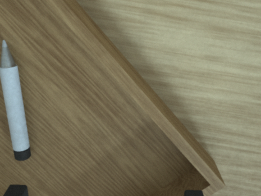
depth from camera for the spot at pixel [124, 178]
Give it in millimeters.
Roughly 231 millimeters.

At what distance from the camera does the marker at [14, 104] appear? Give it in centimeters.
19.8 centimeters.

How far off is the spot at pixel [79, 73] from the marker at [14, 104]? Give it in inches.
It's about 2.0 inches.

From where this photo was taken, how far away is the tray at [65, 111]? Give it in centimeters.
The camera is 21.1 centimeters from the tray at [65, 111].

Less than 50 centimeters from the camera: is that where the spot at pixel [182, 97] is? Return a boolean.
True

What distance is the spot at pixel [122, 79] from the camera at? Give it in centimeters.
The spot at pixel [122, 79] sits about 17.1 centimeters away.

